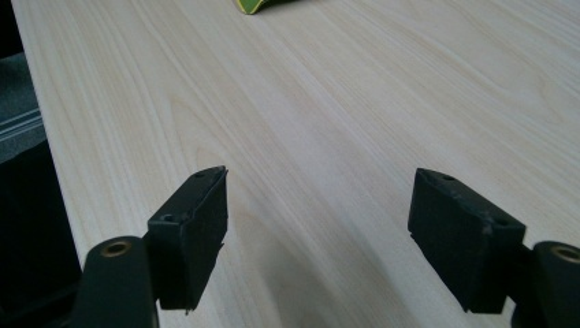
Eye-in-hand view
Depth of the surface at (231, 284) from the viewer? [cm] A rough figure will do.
The range from the camera to the surface at (231, 284) is 12 centimeters.

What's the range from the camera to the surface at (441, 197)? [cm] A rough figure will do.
The distance between the lens and the surface at (441, 197) is 8 centimeters.

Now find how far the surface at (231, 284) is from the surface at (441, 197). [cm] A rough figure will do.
The surface at (441, 197) and the surface at (231, 284) sit about 9 centimeters from each other.

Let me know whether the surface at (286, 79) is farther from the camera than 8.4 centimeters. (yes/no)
Yes.

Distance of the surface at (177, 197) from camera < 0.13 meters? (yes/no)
Yes.

